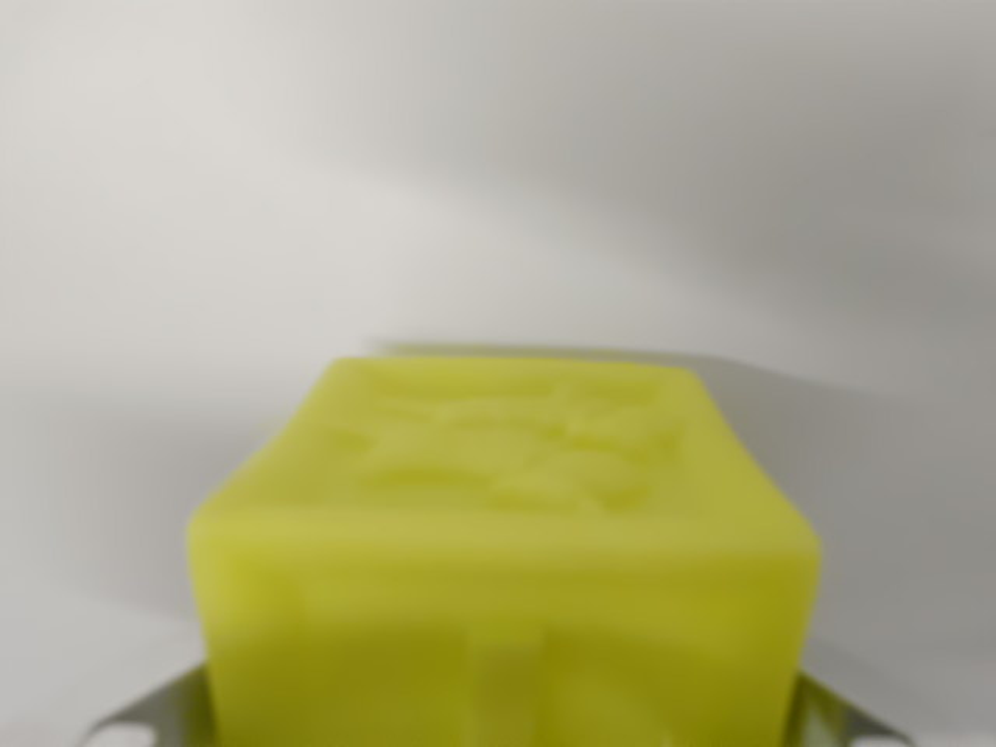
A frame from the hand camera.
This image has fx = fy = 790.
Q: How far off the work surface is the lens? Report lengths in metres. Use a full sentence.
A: The lens's height over the work surface is 0.121 metres.
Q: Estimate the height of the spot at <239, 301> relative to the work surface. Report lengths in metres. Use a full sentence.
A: The spot at <239, 301> is 0.000 metres above the work surface.
